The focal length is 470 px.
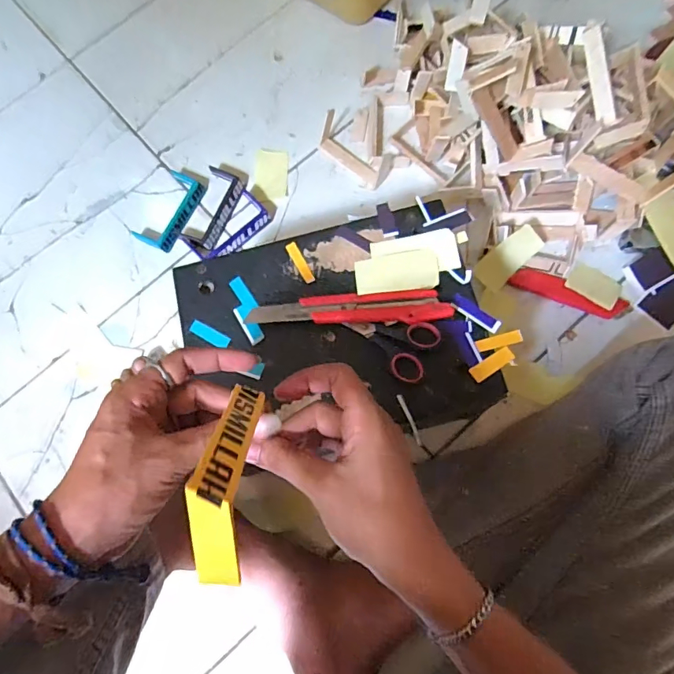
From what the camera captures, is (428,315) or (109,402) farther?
(428,315)

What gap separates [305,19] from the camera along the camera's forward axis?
69.9cm

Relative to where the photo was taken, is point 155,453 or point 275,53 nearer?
point 155,453

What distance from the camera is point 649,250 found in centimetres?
55.0

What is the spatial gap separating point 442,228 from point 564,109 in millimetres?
205

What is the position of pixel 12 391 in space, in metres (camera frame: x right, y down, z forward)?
(-0.408, 0.069, 0.595)

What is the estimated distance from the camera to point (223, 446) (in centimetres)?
23.6

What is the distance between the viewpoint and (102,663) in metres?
0.306

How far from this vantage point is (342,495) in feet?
0.896

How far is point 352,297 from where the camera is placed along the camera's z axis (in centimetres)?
43.7

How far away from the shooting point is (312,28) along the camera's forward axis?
0.692m

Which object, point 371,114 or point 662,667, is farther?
point 371,114

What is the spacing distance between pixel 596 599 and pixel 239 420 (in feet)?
1.079

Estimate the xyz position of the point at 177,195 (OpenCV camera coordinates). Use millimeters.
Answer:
(-217, -192, 643)

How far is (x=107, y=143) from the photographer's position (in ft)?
2.196

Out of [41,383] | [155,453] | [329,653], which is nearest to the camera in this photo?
[155,453]

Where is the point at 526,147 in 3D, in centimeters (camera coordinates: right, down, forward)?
(21.2, -21.2, 52.8)

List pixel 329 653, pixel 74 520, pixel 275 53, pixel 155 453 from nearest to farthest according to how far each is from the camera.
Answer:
pixel 74 520
pixel 155 453
pixel 329 653
pixel 275 53

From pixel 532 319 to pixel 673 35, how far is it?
1.452ft

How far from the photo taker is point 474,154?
0.567 m

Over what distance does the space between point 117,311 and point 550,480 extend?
53.7 centimetres

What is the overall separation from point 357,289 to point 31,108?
24.60 inches

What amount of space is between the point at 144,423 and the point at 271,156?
46.9 centimetres
